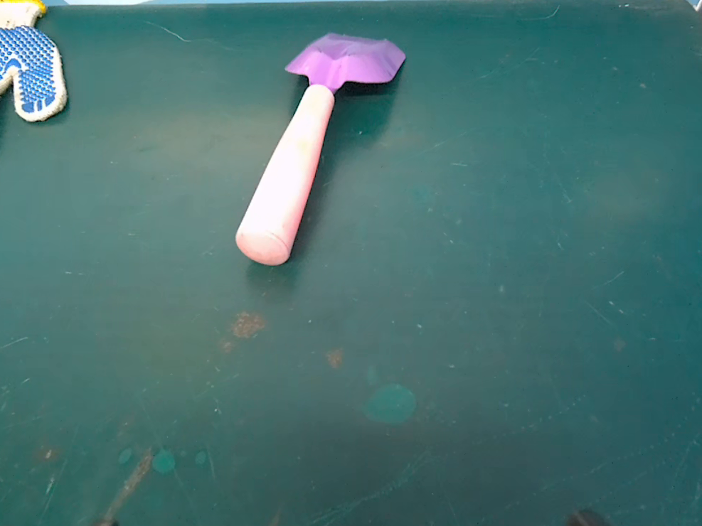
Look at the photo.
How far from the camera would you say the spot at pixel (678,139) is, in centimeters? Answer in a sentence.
The spot at pixel (678,139) lies at roughly 29.2 cm from the camera.
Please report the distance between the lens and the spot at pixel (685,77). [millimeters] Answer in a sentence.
Along the camera's viewing axis, the spot at pixel (685,77) is 334 mm out.
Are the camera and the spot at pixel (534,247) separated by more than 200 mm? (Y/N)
Y
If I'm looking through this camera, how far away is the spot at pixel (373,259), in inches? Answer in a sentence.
From where the picture was taken, the spot at pixel (373,259) is about 9.0 in away.
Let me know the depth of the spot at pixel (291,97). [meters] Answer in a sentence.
In this image, the depth of the spot at pixel (291,97) is roughly 0.315 m.
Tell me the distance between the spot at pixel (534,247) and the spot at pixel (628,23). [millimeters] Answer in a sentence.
In the real scene, the spot at pixel (534,247) and the spot at pixel (628,23) are separated by 243 mm, point to point.
